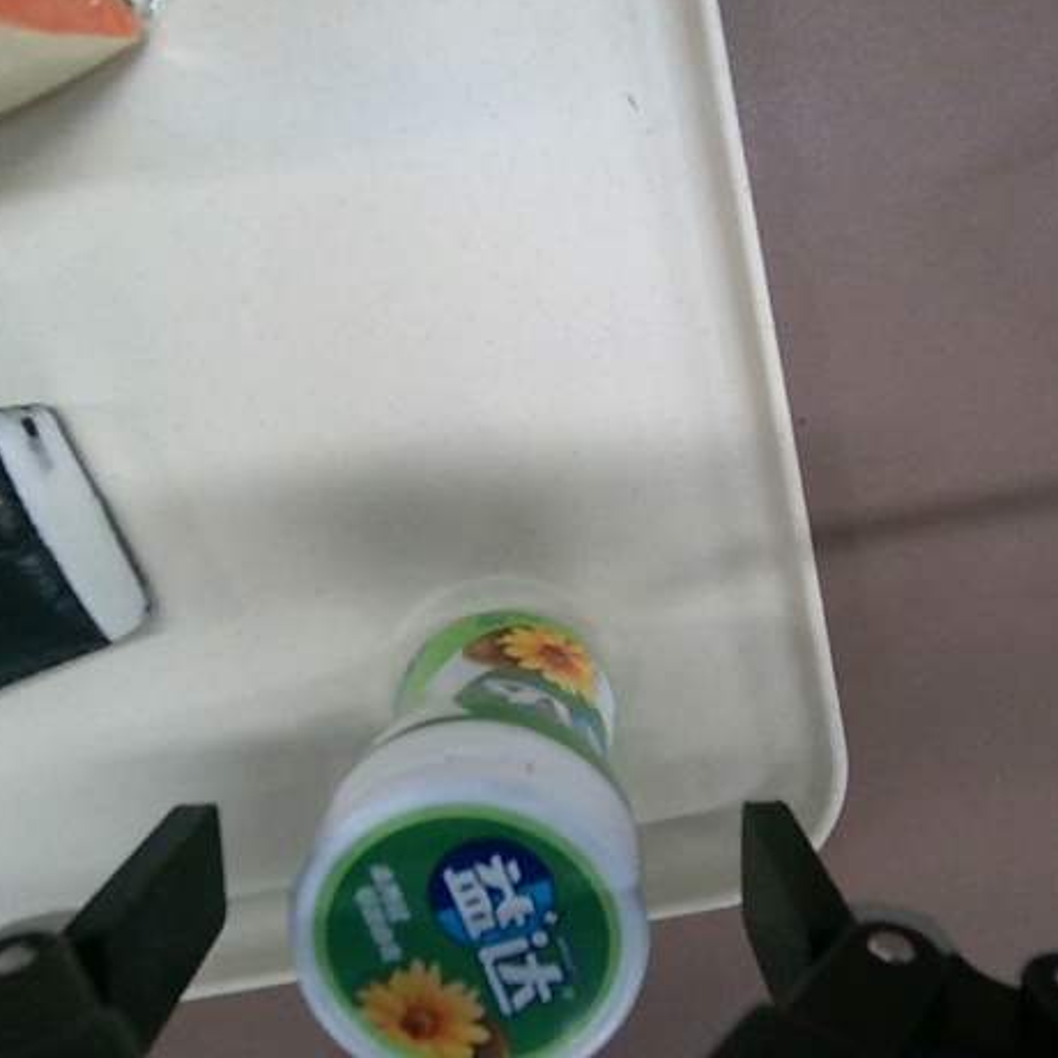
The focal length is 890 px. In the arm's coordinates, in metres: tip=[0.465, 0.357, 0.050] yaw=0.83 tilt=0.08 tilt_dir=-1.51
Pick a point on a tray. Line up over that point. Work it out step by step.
Tray: at (396, 256)
Where the gripper would land: (490, 811)
Gap right in the image ≈ -0.024 m
Gap up in the image ≈ 0.100 m
Image right, in the arm's axes = (cos(yaw), sin(yaw)) = (cos(0.83), sin(0.83)) = (0.675, 0.738)
Image up, in the arm's axes = (-sin(yaw), cos(yaw)) = (-0.738, 0.675)
Move = gap right * image right + gap up * image up = -0.024 * (0.675, 0.738) + 0.100 * (-0.738, 0.675) = (-0.090, 0.050) m
New position = tip + move = (0.465, 0.357) + (-0.090, 0.050) = (0.375, 0.407) m
Length of the move = sqrt((-0.090)^2 + 0.050^2) = 0.103 m
Lined up before the move (within 0.02 m)? 0.103 >= 0.02, so no
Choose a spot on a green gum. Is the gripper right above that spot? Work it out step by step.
Green gum: at (484, 856)
Where the gripper would land: (490, 811)
Gap right in the image ≈ 0.003 m
Gap up in the image ≈ 0.008 m (measured parallel to the ground, though from here the point appears below the landing spot)
Image right, in the arm's axes = (cos(yaw), sin(yaw)) = (cos(0.83), sin(0.83)) = (0.675, 0.738)
Image up, in the arm's axes = (-sin(yaw), cos(yaw)) = (-0.738, 0.675)
Move = gap right * image right + gap up * image up = 0.003 * (0.675, 0.738) + 0.008 * (-0.738, 0.675) = (-0.004, 0.008) m
New position = tip + move = (0.465, 0.357) + (-0.004, 0.008) = (0.461, 0.365) m
Length of the move = sqrt((-0.004)^2 + 0.008^2) = 0.009 m
Lined up (within 0.02 m)? 0.009 < 0.02, so yes
